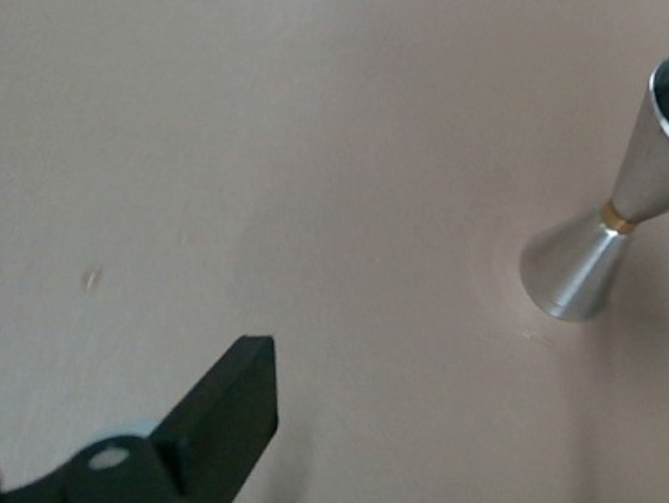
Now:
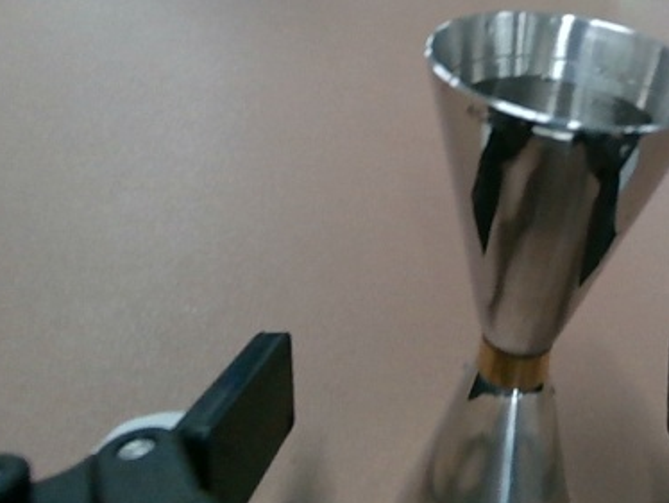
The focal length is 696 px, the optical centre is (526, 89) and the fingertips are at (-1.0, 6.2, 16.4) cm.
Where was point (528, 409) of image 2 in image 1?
[616, 241]
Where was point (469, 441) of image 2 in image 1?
[576, 241]
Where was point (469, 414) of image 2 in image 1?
[588, 229]
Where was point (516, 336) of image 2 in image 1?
[627, 208]
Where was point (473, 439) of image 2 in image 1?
[578, 241]
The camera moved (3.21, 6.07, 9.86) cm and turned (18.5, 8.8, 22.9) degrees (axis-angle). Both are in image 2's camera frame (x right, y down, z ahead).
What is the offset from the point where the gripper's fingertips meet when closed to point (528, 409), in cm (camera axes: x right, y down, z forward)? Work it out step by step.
Match in image 1: (616, 241)
Lens distortion: small
Corrected for the turn = (616, 241) rotated by (-18.5, -8.8, -22.9) degrees = (621, 460)
Disparity in x = 621 - 528 = 93 px
Pixels from centre = 621 - 526 = 95 px
Depth = (focal length * move right - pixels from centre * move ahead) / disparity = (696 * 3.21 - 95 * 9.86) / 93 = (2234.16 - 936.7) / 93 = 1297.46 / 93 = 14.0 cm
Right of the camera = (x - centre x) * depth / focal length = (528 - 526) * 14.0 / 696 = 0.0 cm
Down from the camera = (y - centre y) * depth / focal length = (409 - 89) * 14.0 / 696 = 6.4 cm
Offset = (right, down, depth) - fingertips = (0.0, 6.4, 14.0) - (-1.0, 6.2, 16.4) = (1.0, 0.2, -2.4) cm
Would closing now pinch that exact spot? maybe
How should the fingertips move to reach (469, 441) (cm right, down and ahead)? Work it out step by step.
Match in image 1: (576, 241)
Lens distortion: small
Corrected for the turn = (576, 241) rotated by (-18.5, -8.8, -22.9) degrees = (581, 481)
Disparity in x = 581 - 469 = 112 px
Pixels from centre = 581 - 526 = 55 px
Depth = (focal length * move right - pixels from centre * move ahead) / disparity = (696 * 3.21 - 55 * 9.86) / 112 = (2234.16 - 542.3) / 112 = 1691.86 / 112 = 15.1 cm
Right of the camera = (x - centre x) * depth / focal length = (469 - 526) * 15.1 / 696 = -1.2 cm
Down from the camera = (y - centre y) * depth / focal length = (441 - 89) * 15.1 / 696 = 7.6 cm
Offset = (right, down, depth) - fingertips = (-1.2, 7.6, 15.1) - (-1.0, 6.2, 16.4) = (-0.2, 1.4, -1.3) cm
Would closing now pinch that exact spot? maybe
